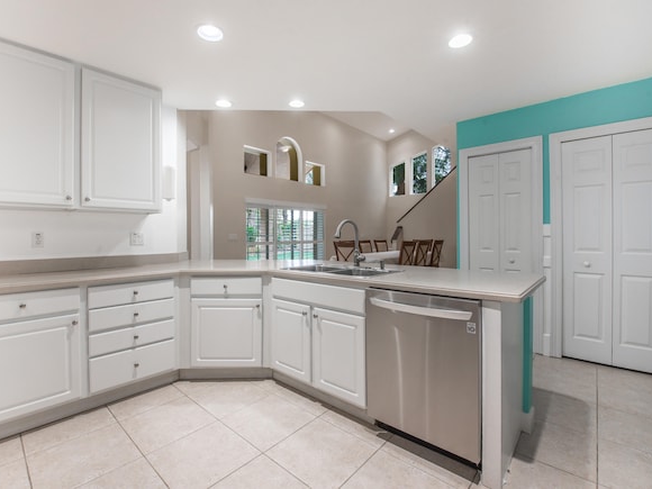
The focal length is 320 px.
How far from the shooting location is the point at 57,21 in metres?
1.86

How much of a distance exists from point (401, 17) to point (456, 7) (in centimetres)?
31

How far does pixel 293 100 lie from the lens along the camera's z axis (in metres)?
3.10

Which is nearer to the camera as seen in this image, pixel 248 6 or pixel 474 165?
pixel 248 6

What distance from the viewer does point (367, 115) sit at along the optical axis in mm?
8218

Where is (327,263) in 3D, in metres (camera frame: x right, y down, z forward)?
(0.01, 0.17, 2.90)

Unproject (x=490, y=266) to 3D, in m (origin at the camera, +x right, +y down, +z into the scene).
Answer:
(1.82, 0.25, 3.68)

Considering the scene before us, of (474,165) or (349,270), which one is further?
(474,165)

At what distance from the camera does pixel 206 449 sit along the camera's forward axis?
1.71 m

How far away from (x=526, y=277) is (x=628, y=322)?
1723 millimetres

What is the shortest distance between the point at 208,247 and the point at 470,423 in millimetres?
4970

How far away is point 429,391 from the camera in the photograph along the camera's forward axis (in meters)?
1.64

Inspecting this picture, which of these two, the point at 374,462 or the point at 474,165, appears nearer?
the point at 374,462

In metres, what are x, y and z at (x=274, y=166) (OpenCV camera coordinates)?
(-1.09, -1.64, 6.81)

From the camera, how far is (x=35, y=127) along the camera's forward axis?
2056 mm

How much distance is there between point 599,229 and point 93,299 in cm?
411

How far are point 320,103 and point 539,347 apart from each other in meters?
3.25

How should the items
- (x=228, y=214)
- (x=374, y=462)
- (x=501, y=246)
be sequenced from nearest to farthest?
1. (x=374, y=462)
2. (x=501, y=246)
3. (x=228, y=214)

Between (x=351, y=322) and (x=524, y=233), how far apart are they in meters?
2.46

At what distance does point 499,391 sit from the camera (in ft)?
4.78

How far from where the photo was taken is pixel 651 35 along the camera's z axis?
225cm

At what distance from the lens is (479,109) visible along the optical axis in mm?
3473

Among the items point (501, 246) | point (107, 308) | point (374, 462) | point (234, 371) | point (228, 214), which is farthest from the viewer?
point (228, 214)
